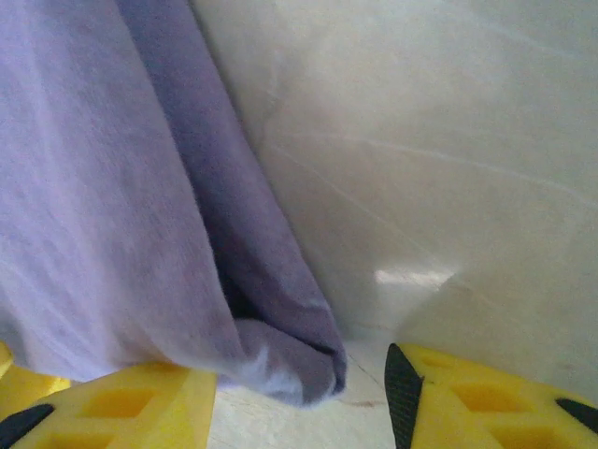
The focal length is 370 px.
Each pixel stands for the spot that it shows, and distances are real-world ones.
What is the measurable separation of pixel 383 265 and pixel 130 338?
6.1 centimetres

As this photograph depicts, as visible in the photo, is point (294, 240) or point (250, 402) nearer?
point (294, 240)

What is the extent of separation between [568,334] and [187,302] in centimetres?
7.6

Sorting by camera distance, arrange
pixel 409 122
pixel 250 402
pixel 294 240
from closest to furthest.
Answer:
pixel 409 122
pixel 294 240
pixel 250 402

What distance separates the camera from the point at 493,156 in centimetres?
6.2

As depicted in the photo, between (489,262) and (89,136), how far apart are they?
0.084m

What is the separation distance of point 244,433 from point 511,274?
138 mm

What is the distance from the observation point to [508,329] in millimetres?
75

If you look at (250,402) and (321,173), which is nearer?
(321,173)

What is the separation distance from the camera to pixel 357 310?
9.3 centimetres

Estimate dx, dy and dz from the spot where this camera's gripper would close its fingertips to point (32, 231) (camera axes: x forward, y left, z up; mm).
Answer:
(31, 91, 33)

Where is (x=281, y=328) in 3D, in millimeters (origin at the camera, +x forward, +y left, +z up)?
(96, 3, -27)

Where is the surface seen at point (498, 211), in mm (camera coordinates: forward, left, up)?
(65, -37, 2)

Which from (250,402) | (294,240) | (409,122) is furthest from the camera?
(250,402)

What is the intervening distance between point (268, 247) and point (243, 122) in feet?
0.099

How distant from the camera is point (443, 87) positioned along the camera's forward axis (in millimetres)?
61

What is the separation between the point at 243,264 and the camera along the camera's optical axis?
9.3 centimetres

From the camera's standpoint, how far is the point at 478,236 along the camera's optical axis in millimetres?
69

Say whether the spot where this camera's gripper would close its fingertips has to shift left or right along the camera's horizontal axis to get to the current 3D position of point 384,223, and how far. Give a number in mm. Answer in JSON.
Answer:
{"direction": "right", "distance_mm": 18}

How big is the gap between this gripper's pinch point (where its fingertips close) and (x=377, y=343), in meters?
0.021

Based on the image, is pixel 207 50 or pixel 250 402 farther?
pixel 250 402

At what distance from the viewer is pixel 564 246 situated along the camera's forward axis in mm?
63

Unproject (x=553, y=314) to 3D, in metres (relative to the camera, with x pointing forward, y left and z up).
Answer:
(0.069, -0.049, -0.017)

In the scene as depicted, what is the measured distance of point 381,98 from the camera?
6.7 centimetres

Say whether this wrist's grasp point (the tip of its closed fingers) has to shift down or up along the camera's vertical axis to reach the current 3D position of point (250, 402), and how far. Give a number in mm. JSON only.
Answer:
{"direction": "down", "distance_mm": 35}

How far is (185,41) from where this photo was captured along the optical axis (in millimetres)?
78

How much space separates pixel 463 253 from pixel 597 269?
0.068ft
